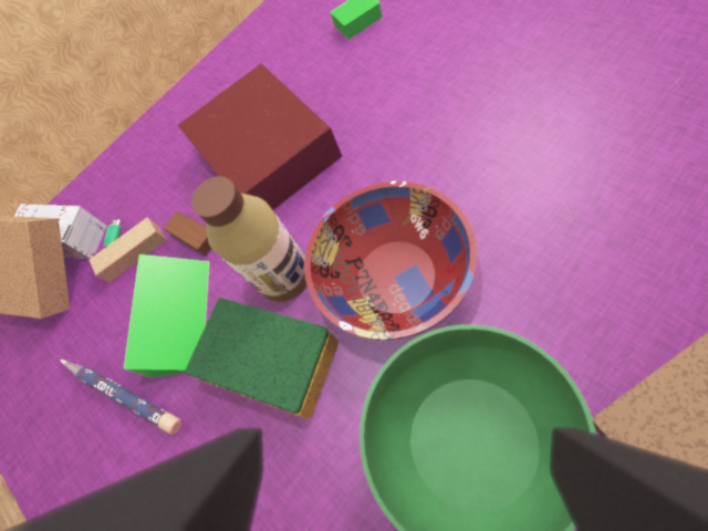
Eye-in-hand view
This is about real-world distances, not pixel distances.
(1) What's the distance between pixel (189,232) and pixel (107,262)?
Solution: Approximately 3.2 in.
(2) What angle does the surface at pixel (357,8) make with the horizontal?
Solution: Approximately 1°.
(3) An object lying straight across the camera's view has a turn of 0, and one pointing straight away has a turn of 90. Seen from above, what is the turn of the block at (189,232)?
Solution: Approximately 34°.
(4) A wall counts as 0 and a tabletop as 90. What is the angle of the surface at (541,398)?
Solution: Approximately 40°.
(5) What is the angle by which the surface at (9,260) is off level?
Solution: Approximately 36°.
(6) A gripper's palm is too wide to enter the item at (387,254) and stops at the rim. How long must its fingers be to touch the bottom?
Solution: Approximately 1.6 in.
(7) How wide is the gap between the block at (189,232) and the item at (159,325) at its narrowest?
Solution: Approximately 0.2 in.
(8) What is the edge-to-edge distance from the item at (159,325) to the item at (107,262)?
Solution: Approximately 1.0 in.
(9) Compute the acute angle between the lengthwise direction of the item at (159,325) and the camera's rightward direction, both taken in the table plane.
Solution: Approximately 85°.
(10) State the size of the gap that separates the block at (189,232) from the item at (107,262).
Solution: Approximately 0.2 in.
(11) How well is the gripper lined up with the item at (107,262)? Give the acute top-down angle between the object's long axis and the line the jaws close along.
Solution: Approximately 36°.
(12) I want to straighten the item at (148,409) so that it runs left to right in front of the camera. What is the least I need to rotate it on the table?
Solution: Approximately 26°.
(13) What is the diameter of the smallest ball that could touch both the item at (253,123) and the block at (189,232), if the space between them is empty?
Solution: Approximately 1.4 in.
